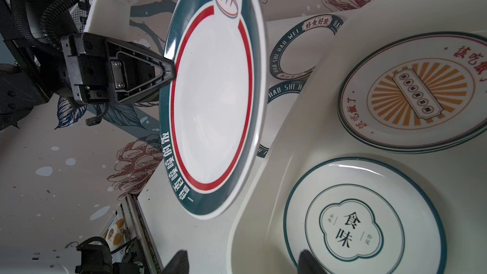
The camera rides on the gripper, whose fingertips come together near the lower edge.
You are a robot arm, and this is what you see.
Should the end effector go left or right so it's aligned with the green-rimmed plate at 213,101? left
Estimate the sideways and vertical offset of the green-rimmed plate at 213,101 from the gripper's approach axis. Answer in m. left by 0.026; up by 0.051
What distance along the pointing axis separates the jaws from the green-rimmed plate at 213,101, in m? 0.101
